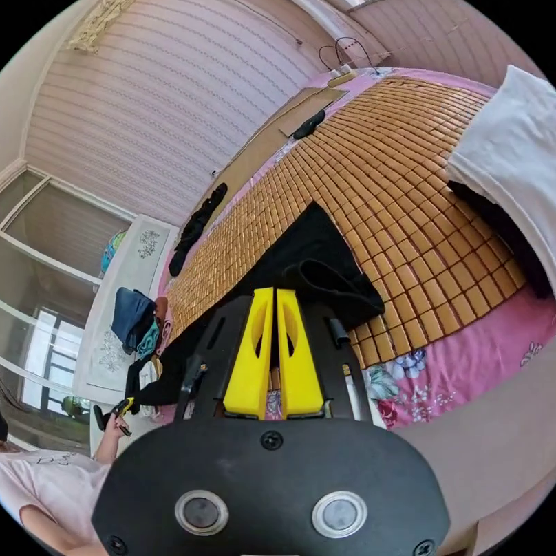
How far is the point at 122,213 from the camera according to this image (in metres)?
1.731

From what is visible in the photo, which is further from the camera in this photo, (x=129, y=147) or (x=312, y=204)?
(x=129, y=147)

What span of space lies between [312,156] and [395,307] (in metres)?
0.560

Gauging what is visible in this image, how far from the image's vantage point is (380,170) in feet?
1.178

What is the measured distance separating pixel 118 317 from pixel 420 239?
128.5 cm

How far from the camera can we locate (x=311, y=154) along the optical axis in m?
0.589

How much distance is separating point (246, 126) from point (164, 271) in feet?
4.976

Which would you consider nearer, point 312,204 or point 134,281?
point 312,204

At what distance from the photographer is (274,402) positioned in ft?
1.074

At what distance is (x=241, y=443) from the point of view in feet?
0.131

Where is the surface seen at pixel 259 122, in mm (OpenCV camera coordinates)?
(-153, -1373, 1400)

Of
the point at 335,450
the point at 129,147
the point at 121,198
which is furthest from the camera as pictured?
the point at 121,198

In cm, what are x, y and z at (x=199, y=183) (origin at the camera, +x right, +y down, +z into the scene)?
(-78.8, -97.2, 175.6)

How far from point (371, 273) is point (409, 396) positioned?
19.6 centimetres

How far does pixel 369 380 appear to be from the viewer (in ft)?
0.770

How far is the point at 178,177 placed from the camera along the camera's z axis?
1.657m

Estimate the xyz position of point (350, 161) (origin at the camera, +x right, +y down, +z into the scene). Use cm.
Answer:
(19.0, -30.7, 43.9)

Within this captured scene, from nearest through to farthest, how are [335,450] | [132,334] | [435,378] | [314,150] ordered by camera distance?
[335,450]
[435,378]
[314,150]
[132,334]

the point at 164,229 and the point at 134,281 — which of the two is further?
the point at 164,229

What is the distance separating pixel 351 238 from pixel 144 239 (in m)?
2.056

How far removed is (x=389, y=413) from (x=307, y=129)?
3.078 ft

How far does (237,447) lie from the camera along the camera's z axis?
1.53 inches

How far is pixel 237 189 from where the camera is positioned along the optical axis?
1022 mm
